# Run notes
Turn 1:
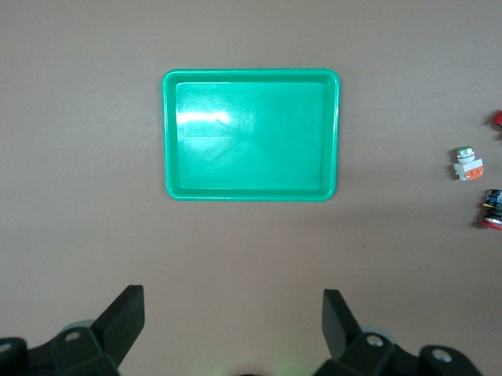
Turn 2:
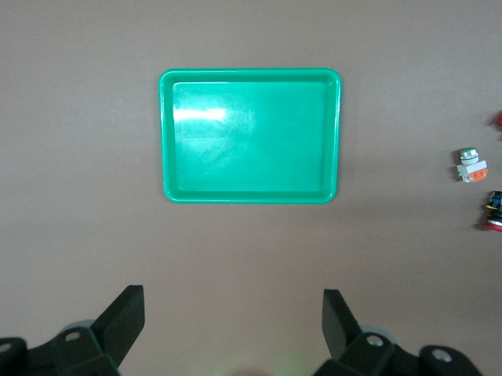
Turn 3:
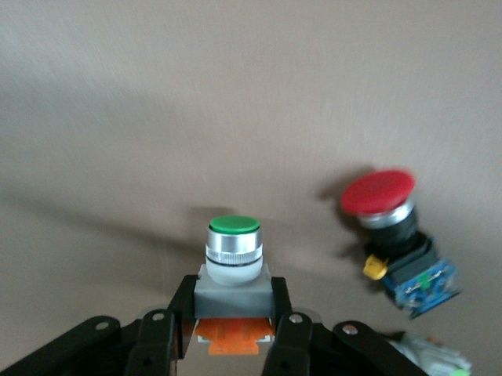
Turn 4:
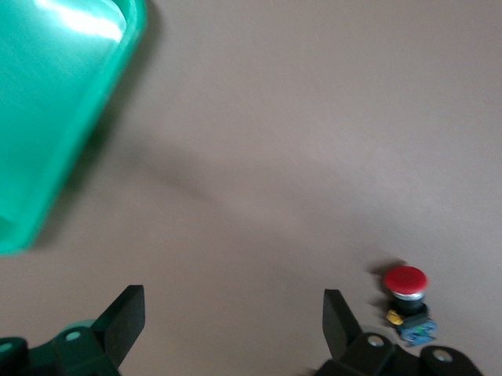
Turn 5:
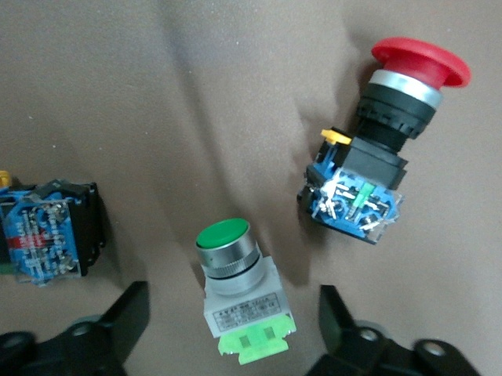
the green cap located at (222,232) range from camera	13.3 cm
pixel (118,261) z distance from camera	14.8 cm
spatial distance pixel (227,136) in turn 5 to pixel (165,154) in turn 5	2.9 cm
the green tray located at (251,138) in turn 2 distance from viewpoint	59.7 cm
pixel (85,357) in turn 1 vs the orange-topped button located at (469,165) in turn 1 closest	Pixel (85,357) in turn 1
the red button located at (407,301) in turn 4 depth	29.5 cm
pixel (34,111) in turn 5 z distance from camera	12.6 cm
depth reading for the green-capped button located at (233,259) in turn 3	14.1 cm
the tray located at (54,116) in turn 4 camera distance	25.5 cm
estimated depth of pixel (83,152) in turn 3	16.1 cm
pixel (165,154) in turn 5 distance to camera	13.7 cm
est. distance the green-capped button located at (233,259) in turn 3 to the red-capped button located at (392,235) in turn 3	8.2 cm
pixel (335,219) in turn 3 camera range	18.1 cm
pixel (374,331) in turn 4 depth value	33.6 cm
